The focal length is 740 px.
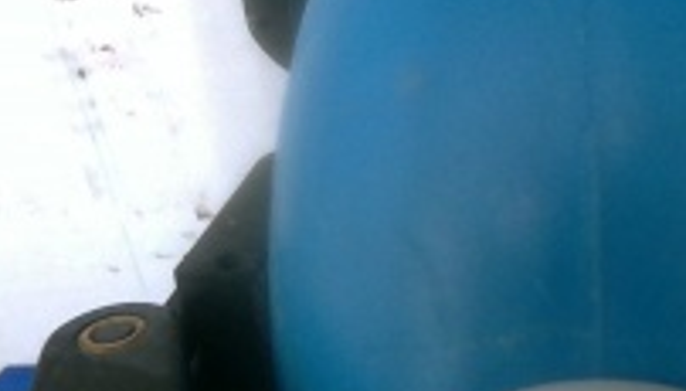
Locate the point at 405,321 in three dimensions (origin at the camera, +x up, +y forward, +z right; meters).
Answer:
(-0.011, 0.067, 0.006)

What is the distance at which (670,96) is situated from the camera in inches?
2.47

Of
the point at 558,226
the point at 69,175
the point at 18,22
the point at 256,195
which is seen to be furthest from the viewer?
the point at 69,175

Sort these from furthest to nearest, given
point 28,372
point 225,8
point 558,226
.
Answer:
point 28,372, point 225,8, point 558,226

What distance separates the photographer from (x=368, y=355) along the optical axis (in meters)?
0.068

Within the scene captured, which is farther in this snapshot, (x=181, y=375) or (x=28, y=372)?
(x=28, y=372)

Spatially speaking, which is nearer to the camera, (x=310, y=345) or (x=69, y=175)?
(x=310, y=345)

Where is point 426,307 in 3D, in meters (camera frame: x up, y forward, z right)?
(-0.010, 0.066, 0.008)

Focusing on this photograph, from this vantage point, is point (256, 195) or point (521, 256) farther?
point (256, 195)

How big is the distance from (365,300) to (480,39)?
2.6 centimetres

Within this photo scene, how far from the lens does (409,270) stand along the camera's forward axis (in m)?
0.067

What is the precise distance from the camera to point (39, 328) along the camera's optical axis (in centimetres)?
38.8

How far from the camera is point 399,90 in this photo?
0.069 metres

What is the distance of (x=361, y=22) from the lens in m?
0.073

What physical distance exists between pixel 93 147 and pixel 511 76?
0.964 ft

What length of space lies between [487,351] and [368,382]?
1.2 centimetres

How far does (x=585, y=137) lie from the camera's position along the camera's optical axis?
63 mm

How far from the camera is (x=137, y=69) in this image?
312 mm

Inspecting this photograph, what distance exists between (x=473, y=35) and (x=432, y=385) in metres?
0.032

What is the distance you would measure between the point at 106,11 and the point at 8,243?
129mm

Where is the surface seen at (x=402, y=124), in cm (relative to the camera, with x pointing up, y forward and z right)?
(0.7, 6.8, 0.6)

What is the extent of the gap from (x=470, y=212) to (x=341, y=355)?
1.8cm

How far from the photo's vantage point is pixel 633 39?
0.064 m
